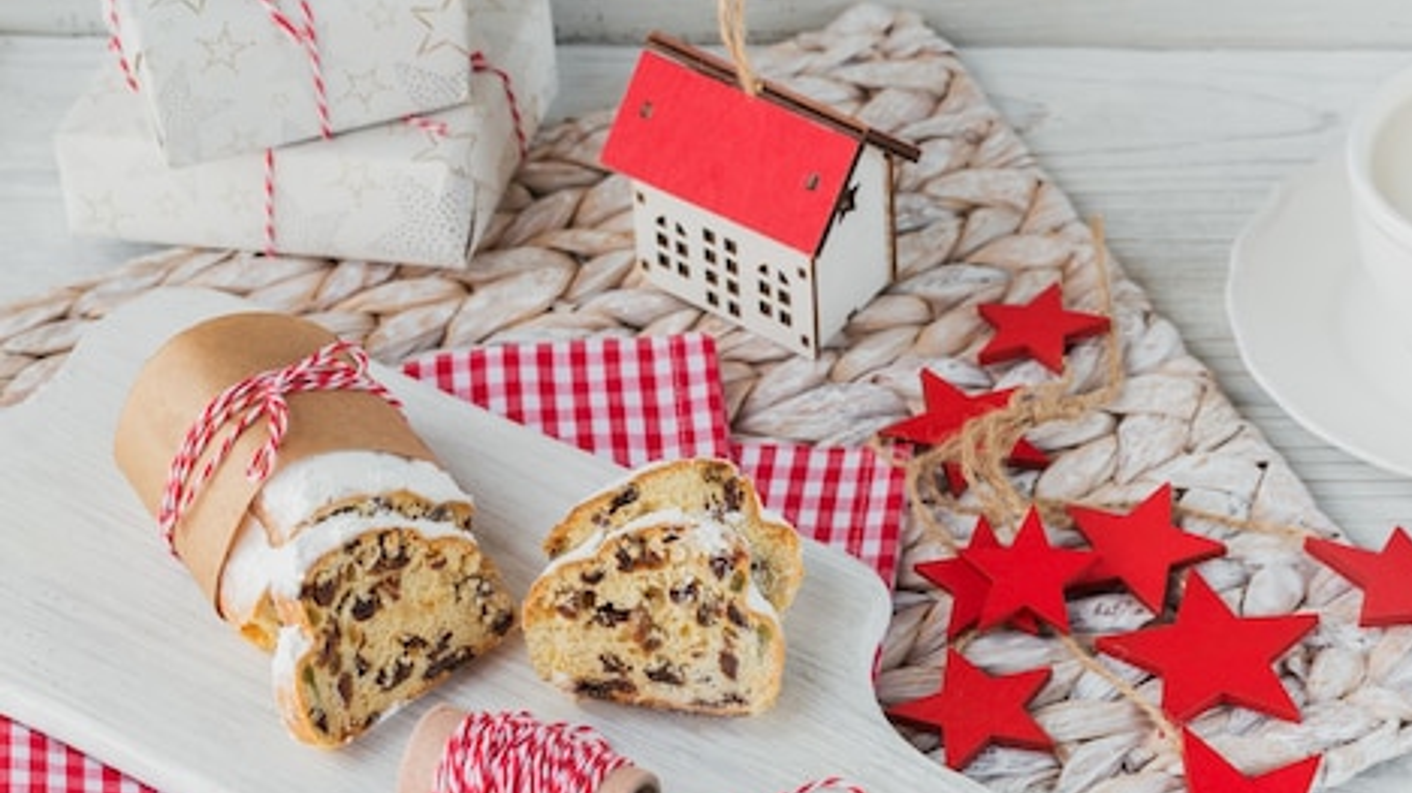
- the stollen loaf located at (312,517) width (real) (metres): 0.067
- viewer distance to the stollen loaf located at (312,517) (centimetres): 89.6
